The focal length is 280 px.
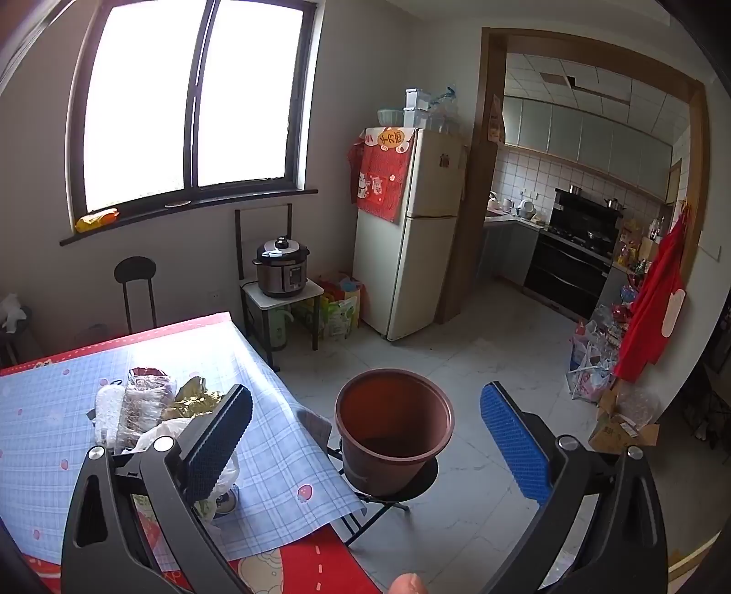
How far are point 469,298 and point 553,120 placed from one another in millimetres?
2333

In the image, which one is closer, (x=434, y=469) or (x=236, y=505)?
(x=236, y=505)

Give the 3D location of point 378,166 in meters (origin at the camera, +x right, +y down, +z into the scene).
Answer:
(0.090, -0.819, 1.534)

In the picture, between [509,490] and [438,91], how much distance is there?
2.44 metres

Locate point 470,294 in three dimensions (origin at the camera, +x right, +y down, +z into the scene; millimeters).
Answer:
(1077, -98, 2707)

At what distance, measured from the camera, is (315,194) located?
1.69 metres

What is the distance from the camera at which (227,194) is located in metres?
1.42

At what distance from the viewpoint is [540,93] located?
1.90 metres

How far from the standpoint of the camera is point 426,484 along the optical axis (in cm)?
64.9

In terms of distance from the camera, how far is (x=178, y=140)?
3.559 feet

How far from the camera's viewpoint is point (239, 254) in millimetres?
1516

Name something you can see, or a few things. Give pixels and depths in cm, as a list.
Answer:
- brown plastic bucket (395, 425): 70.2 cm

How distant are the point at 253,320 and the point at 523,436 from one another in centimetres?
172.0

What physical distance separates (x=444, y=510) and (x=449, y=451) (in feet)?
1.06

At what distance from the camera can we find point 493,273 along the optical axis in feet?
9.92

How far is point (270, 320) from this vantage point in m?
1.58

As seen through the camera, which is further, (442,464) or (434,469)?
(442,464)
